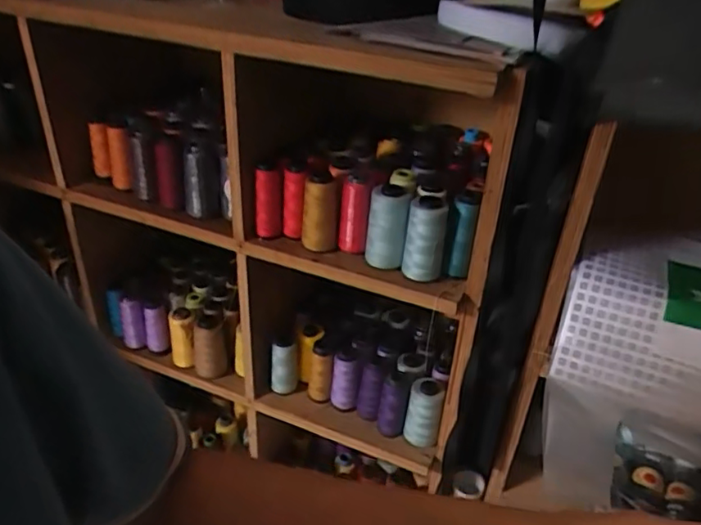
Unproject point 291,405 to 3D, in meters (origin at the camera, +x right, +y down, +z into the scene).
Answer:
(-0.102, 0.248, 1.018)

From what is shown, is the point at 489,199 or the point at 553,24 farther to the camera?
the point at 489,199

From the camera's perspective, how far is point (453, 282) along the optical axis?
0.766 metres

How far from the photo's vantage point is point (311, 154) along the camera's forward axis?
793mm

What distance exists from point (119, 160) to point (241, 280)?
262 mm

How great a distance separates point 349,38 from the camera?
2.097 feet

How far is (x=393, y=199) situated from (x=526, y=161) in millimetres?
172

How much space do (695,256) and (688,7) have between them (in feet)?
1.360

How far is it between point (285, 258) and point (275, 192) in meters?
0.092

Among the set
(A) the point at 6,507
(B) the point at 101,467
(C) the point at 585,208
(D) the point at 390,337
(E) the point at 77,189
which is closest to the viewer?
(A) the point at 6,507

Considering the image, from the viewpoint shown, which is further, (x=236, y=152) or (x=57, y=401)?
(x=236, y=152)

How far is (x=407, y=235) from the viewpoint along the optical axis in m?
0.736

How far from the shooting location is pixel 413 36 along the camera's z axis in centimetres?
64.1

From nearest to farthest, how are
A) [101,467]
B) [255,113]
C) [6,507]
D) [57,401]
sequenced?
[6,507], [57,401], [101,467], [255,113]

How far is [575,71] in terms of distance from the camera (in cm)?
56.3

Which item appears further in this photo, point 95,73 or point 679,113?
point 95,73

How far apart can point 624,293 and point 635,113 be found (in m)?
0.210

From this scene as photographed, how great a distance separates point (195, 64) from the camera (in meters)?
0.862

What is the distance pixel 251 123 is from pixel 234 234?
17.4 cm

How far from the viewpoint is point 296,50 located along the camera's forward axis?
64.4 cm

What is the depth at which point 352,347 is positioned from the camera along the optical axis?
38.23 inches

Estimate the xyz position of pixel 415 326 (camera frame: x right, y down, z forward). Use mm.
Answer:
(116, 114, 1039)

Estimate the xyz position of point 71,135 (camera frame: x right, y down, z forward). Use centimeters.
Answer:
(-42.9, -19.6, 90.1)
